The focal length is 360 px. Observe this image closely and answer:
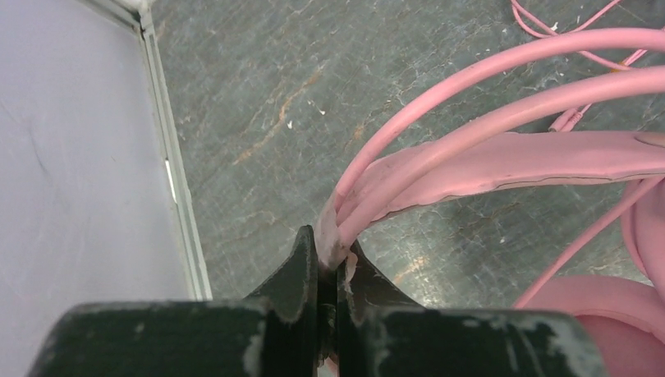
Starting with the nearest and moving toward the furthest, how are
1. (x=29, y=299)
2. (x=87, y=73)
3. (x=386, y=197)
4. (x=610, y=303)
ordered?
(x=386, y=197), (x=610, y=303), (x=29, y=299), (x=87, y=73)

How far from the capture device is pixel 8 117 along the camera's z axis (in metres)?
0.408

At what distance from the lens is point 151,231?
53.4 cm

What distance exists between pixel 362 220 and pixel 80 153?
0.515 m

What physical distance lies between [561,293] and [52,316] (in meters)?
0.473

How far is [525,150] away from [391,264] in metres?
0.317

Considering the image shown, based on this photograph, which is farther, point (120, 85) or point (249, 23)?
point (120, 85)

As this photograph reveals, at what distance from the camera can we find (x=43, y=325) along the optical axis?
0.368 meters

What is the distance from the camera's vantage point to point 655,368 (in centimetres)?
15.9

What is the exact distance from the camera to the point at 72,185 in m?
0.449

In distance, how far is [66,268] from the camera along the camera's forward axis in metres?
0.408

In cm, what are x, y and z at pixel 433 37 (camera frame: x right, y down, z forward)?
(11.8, -17.6, 41.2)

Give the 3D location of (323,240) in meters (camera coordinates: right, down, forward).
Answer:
(-0.003, 0.015, 0.104)

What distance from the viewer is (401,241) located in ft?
1.307

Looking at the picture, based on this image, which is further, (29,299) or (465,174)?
(29,299)

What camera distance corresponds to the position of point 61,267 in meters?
0.403

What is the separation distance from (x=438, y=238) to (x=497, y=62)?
1.029ft

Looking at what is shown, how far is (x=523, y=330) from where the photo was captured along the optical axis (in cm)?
3.3

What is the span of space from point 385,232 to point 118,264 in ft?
1.159

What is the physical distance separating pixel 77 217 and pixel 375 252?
37.1 centimetres

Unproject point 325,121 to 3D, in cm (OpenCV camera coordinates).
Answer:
(-0.9, -8.5, 45.1)

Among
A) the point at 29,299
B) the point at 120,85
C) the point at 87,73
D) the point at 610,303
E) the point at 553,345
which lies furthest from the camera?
the point at 120,85

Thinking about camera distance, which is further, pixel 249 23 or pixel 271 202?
pixel 249 23
